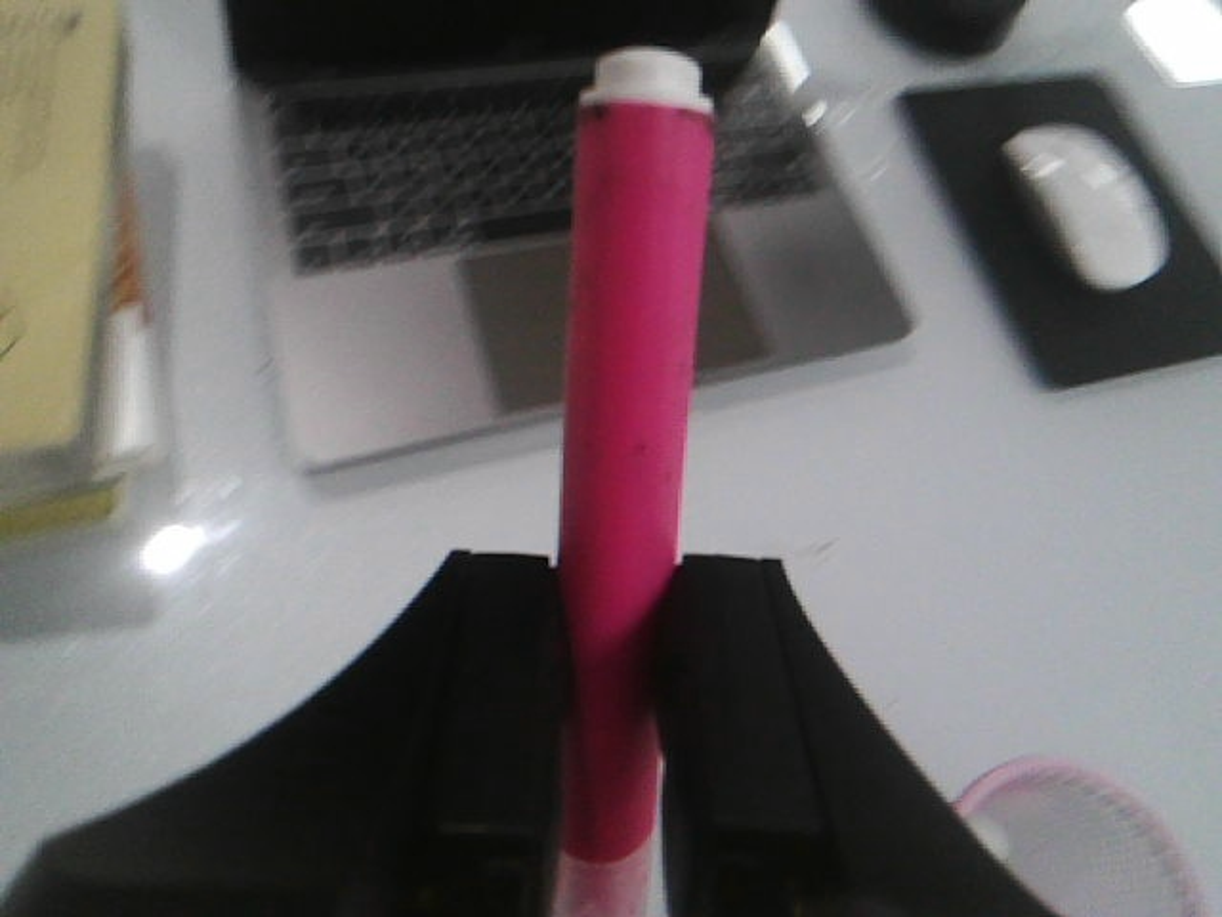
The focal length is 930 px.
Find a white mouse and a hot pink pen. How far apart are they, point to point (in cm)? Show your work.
White mouse: pixel (1093, 205), depth ≈ 52.9 cm
Hot pink pen: pixel (646, 115), depth ≈ 9.1 cm
Offset across the image ≈ 28.0 cm
Depth offset = 52.9 - 9.1 = 43.8 cm
Distance = √(offset across the image² + depth offset²) = √(28.0² + 43.8²) = 52.0 cm
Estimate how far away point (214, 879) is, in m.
0.060
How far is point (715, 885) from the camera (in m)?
0.073
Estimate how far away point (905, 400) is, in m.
0.464
